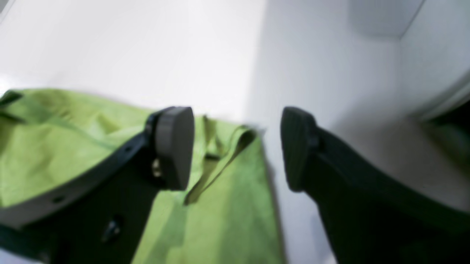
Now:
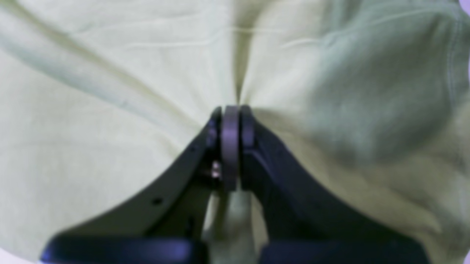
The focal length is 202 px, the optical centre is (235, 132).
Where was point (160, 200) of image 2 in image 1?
on the gripper
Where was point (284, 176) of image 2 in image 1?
on the gripper
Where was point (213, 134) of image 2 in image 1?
on the gripper
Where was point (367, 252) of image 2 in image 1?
on the gripper
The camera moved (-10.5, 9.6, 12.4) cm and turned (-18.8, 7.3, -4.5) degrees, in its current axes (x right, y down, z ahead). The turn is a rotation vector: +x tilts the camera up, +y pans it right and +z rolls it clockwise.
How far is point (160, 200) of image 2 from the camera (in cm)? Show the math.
In image 1: it moves with the camera, so can't triangulate
Depth ≈ 5.9 cm
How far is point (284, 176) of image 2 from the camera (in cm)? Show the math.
In image 1: it moves with the camera, so can't triangulate
Depth ≈ 6.7 cm
